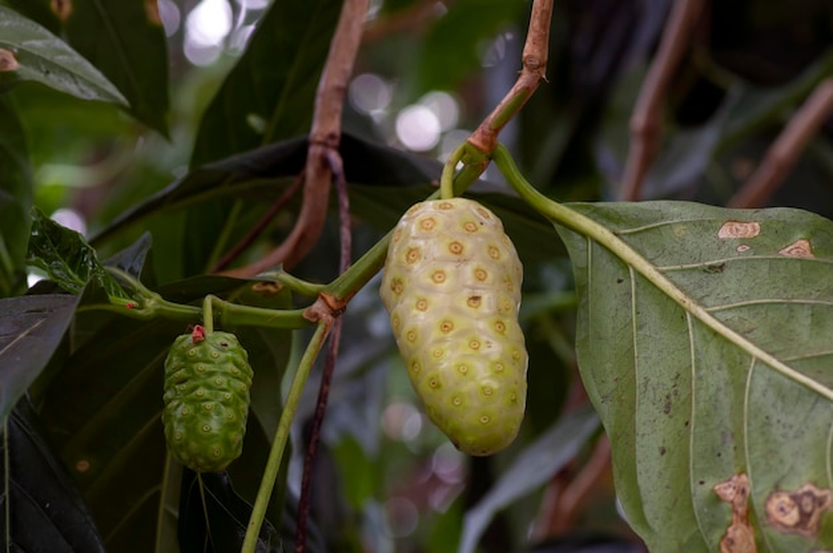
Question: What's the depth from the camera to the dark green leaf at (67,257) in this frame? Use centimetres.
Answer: The depth is 60.3 cm.

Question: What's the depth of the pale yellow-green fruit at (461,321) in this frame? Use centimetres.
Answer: The depth is 54.8 cm.

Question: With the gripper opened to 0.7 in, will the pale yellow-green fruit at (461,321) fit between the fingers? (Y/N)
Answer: N

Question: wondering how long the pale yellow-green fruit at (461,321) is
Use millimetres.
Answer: I'd say 92 mm.

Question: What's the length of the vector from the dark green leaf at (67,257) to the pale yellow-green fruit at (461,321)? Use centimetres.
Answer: roughly 16.3 cm

